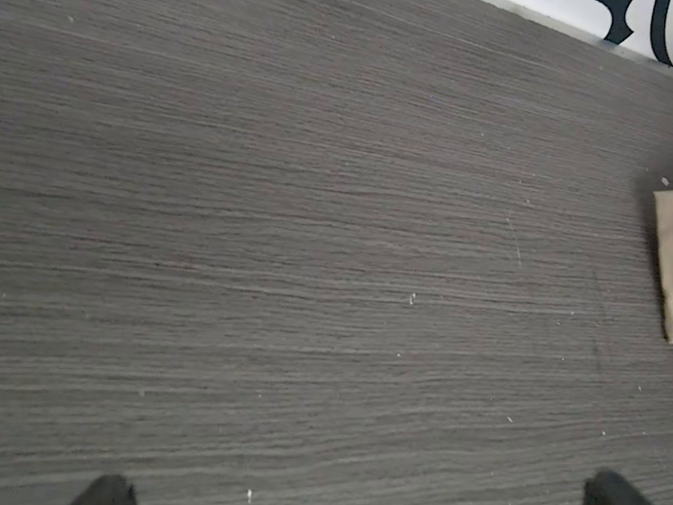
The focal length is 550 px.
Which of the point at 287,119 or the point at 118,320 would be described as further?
the point at 287,119

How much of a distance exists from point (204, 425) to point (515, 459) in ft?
0.516

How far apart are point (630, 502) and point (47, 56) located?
0.842 feet

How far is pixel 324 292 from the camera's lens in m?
0.263

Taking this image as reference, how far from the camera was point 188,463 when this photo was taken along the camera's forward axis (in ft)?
0.710

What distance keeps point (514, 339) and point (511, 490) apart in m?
0.071

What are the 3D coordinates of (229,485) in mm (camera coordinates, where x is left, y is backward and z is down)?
(41, -221, 83)

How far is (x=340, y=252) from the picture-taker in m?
0.273

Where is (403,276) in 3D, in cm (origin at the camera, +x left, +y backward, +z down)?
(-3.6, -28.6, 1.0)

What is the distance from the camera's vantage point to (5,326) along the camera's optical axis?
0.665 ft

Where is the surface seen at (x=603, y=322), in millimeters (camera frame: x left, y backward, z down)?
(-166, -340, 39)

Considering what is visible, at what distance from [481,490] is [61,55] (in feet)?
0.882

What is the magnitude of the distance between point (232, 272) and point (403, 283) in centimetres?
8.9

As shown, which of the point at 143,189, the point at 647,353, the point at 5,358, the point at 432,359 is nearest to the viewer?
the point at 5,358

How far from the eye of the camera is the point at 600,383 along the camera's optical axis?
324 millimetres

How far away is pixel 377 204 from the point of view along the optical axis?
0.958 ft

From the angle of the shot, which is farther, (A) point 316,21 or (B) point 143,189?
(A) point 316,21

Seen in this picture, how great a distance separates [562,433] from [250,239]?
0.193 m

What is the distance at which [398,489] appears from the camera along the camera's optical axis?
0.250 m

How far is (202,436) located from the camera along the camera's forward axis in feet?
0.726

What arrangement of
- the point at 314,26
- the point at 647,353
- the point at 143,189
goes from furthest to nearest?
the point at 647,353 > the point at 314,26 > the point at 143,189

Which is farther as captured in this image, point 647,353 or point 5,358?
point 647,353

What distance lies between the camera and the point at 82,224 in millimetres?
224
